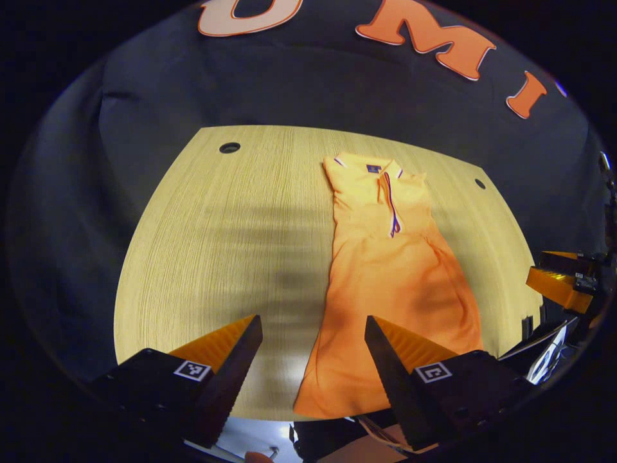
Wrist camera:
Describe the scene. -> An orange garment with a collar is laid out on a light wood-grain table. Two gripper fingers with orange pads and square markers reach in from the bottom. Behind the table is dark fabric with large orange letters on it.
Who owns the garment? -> Can't tell from the photo.
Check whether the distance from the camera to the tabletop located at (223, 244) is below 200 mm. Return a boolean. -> False
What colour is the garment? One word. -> Orange
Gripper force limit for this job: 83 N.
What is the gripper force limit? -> 83 N
